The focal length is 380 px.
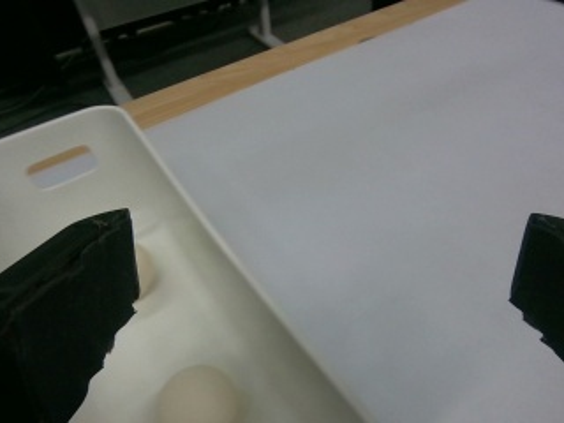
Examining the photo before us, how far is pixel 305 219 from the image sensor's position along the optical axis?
297 mm

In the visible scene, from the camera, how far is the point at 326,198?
1.021ft

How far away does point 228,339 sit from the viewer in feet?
0.769

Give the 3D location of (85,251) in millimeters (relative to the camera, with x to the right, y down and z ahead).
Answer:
(-36, 7, 70)

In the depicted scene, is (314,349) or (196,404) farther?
(314,349)

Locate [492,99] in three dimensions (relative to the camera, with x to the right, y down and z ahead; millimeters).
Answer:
(219, -116, 392)

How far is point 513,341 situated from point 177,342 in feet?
0.667

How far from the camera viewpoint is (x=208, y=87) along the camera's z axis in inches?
18.89

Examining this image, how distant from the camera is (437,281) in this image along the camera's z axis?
254 mm

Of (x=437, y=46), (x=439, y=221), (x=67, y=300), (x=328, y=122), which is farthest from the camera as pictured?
(x=437, y=46)

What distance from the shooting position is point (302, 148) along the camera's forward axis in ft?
1.166

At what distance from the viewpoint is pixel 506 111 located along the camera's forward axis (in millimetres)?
377

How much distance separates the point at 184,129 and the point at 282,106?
0.343 feet

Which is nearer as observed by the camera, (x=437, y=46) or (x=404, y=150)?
(x=404, y=150)

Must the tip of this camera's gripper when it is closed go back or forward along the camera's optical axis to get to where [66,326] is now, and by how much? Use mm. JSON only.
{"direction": "back", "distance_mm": 49}

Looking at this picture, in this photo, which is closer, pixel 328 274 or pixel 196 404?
pixel 196 404

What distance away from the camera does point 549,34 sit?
478 mm

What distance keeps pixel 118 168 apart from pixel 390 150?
22.8 centimetres

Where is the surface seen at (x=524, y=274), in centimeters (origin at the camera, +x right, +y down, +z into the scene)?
(5.2, 1.3, 8.1)

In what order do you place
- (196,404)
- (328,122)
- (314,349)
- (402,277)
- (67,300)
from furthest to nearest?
(328,122), (402,277), (314,349), (196,404), (67,300)

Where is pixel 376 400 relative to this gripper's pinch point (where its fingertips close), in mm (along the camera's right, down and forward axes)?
(40, 96, 94)

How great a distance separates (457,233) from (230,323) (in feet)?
0.577

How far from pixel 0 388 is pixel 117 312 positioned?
0.024 meters

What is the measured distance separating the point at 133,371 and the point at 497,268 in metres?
0.244

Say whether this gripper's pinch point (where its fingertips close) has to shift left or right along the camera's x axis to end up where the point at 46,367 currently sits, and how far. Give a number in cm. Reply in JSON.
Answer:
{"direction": "left", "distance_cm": 4.8}

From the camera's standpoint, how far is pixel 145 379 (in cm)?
22.2

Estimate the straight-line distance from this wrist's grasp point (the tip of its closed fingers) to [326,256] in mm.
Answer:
163
